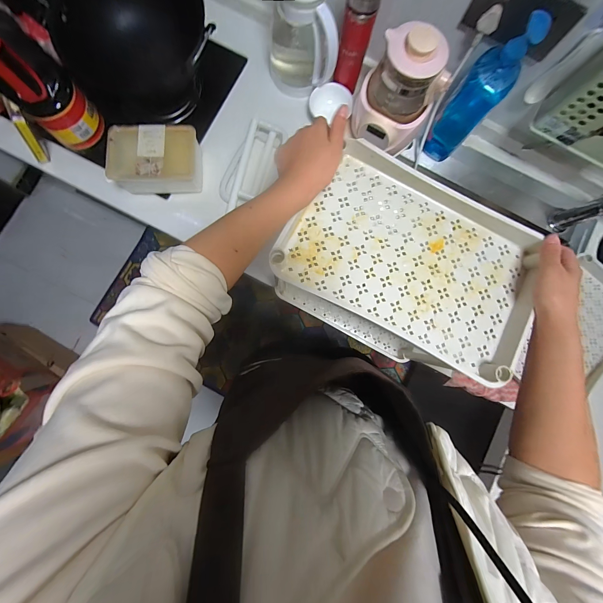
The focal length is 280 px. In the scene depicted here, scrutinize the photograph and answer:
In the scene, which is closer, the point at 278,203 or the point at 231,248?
the point at 231,248

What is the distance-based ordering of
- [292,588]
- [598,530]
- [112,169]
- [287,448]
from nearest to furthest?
[292,588], [287,448], [598,530], [112,169]

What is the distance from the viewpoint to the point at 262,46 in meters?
0.70

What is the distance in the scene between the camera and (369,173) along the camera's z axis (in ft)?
1.39

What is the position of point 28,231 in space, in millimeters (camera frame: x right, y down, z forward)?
(-1309, -337, 1354)

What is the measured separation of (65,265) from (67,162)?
3.532 feet

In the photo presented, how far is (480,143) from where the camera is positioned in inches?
28.30

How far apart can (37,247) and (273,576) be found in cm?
183.6

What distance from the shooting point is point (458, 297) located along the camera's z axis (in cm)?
41.5

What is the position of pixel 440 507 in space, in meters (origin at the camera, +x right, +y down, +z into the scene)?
(0.103, 0.152, 0.208)

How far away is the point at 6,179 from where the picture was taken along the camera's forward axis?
48.58 inches

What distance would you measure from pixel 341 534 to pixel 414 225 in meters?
0.38

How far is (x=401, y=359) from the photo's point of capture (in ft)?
2.09

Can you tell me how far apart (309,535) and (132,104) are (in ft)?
2.72

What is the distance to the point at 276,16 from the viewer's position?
1.863ft

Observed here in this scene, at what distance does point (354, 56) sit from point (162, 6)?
1.382 ft

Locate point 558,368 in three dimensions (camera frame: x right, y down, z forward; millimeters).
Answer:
(311, 81, 342)

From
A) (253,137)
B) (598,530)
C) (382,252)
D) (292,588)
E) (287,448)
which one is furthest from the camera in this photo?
(253,137)

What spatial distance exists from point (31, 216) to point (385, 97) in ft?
5.39

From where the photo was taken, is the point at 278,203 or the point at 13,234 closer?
the point at 278,203

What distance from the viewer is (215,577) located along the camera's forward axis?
0.13 meters

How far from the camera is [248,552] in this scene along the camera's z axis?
0.485ft

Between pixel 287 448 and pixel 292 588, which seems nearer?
pixel 292 588
